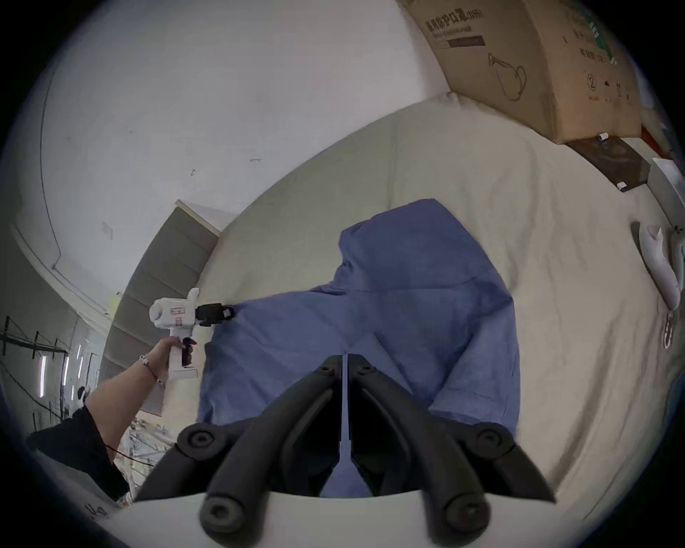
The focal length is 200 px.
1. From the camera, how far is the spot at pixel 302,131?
About 72.8 cm.
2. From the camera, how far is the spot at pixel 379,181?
About 39.8 cm.
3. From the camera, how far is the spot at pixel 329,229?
About 40.2 cm.
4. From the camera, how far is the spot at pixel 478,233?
About 21.6 cm.
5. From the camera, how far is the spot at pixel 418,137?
About 41.8 cm.
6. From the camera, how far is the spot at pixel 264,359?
About 31.1 cm.
